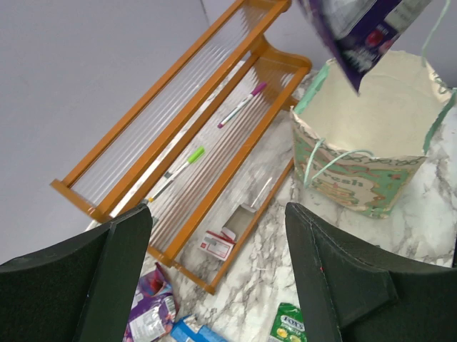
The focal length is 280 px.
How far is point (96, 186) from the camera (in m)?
0.378
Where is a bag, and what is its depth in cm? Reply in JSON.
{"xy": [390, 121], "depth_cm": 51.2}
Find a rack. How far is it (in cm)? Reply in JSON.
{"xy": [167, 124], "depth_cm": 40.7}
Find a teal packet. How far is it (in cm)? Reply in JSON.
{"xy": [288, 328], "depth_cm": 47.5}
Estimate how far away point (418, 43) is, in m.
0.653
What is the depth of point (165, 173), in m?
0.529
